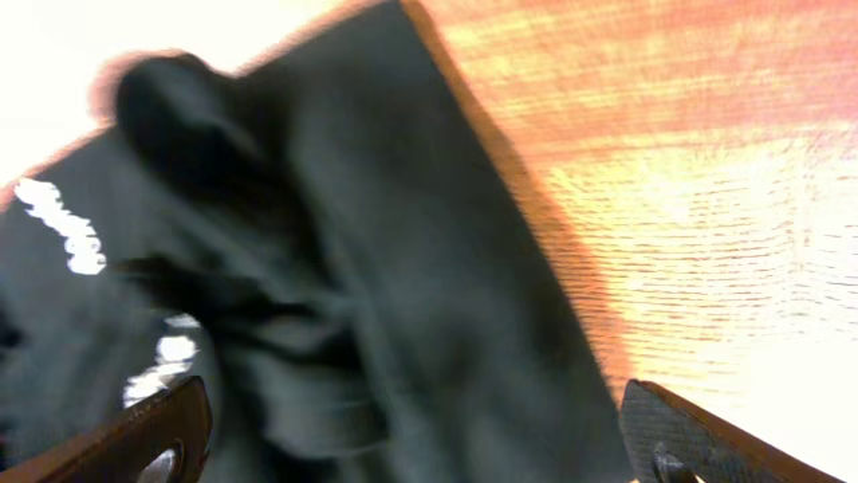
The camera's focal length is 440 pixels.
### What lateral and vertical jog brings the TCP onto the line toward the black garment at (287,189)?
1.8 inches to the left, 1.0 inches up

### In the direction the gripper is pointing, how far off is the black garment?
2.6 inches

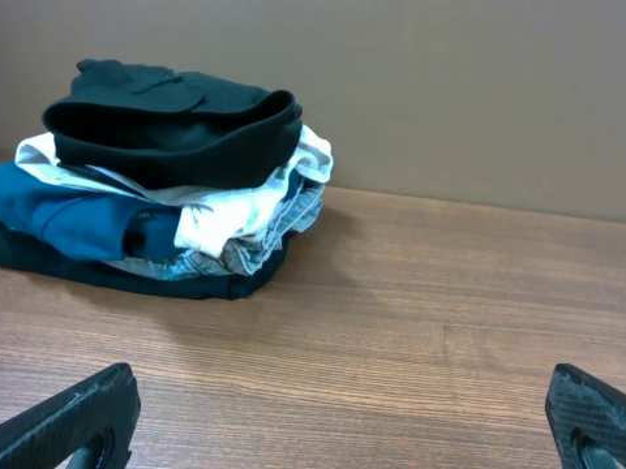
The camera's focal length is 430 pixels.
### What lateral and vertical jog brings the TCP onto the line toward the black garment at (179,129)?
4.9 inches to the left, 0.2 inches up

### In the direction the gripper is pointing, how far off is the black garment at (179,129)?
9.7 inches

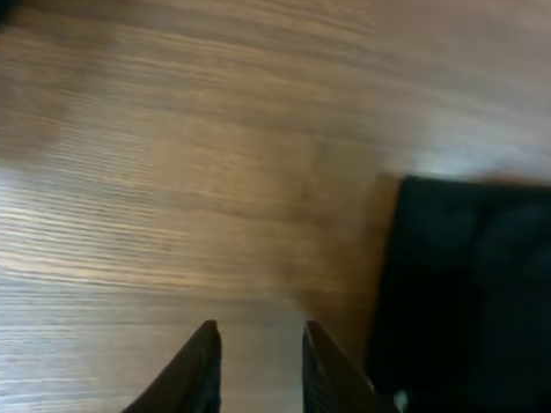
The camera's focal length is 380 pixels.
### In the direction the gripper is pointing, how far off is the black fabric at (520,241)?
5.2 inches

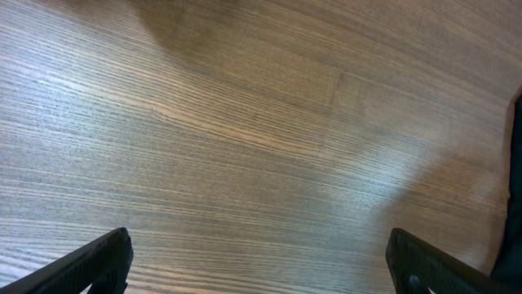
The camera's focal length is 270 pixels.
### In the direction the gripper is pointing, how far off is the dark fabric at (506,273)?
6.6 inches

